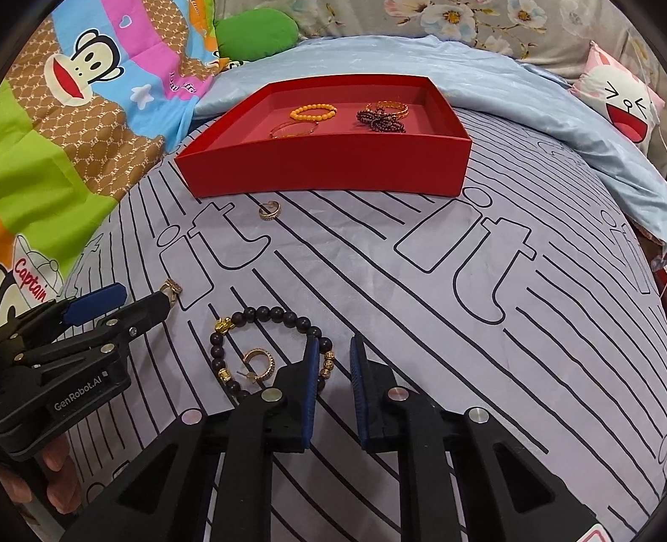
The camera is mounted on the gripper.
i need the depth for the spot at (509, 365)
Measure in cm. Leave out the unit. 10.7
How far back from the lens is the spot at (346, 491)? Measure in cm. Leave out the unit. 8.6
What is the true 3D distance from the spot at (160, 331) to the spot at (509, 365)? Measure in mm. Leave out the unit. 212
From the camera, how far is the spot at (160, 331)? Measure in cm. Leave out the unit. 14.6
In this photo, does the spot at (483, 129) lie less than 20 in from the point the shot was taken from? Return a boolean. True
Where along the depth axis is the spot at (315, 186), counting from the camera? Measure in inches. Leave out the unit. 7.8
